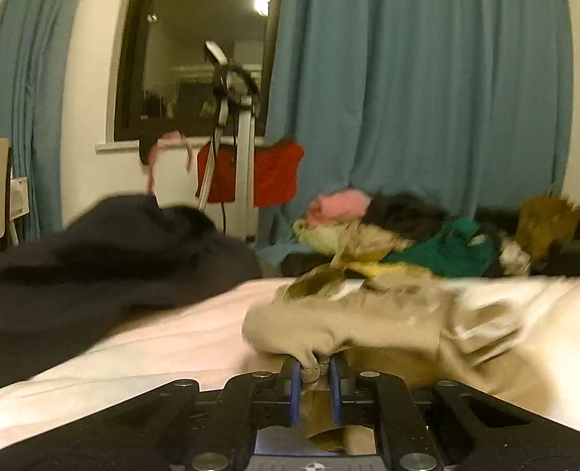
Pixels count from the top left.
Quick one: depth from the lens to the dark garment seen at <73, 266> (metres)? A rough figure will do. 0.3 m
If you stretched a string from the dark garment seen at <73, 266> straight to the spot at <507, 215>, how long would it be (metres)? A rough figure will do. 1.8 m
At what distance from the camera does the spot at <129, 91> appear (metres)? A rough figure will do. 1.5 m
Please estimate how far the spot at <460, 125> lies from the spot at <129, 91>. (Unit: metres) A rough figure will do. 1.6 m
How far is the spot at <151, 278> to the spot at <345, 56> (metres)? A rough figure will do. 1.3 m
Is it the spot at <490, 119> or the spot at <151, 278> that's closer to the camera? The spot at <151, 278>
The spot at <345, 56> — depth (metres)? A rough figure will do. 1.4 m
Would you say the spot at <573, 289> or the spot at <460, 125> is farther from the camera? The spot at <460, 125>
